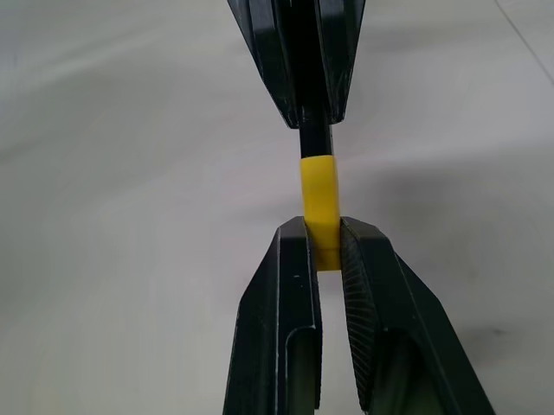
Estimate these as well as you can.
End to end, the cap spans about three centimetres.
